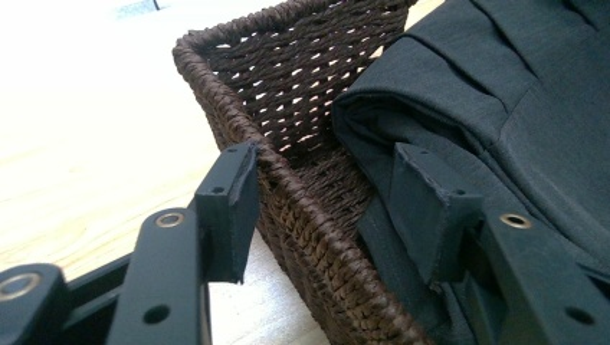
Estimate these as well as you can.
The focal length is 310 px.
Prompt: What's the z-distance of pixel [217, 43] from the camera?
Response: about 16.3 cm

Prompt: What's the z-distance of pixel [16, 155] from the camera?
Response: about 26.3 cm

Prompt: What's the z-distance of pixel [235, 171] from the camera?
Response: about 8.5 cm

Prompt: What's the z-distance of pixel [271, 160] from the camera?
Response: about 9.9 cm

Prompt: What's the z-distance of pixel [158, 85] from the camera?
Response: about 30.7 cm

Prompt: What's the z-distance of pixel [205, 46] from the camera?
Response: about 16.0 cm

